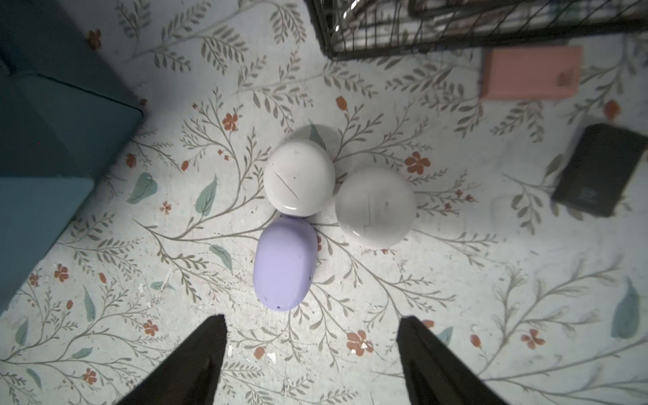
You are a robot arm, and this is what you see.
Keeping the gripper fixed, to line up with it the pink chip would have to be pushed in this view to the left.
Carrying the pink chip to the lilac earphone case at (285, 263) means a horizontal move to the left in the frame.
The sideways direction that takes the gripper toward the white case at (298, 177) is left.
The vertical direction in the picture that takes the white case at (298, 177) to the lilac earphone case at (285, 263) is down.
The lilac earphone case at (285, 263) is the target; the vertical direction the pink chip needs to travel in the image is down.
